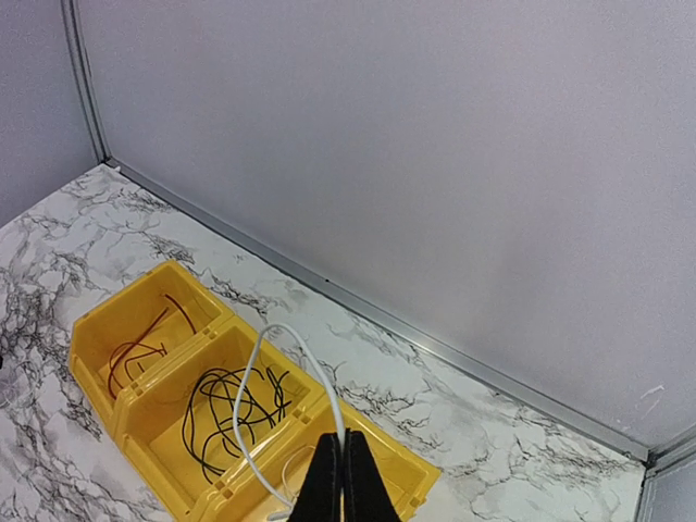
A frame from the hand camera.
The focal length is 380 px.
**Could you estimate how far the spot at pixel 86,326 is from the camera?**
about 33.7 cm

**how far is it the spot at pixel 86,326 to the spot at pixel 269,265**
about 25.9 cm

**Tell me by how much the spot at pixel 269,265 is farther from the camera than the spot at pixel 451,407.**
about 13.8 cm

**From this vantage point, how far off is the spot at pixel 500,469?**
about 32.5 cm

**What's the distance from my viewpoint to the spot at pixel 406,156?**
about 34.0 cm

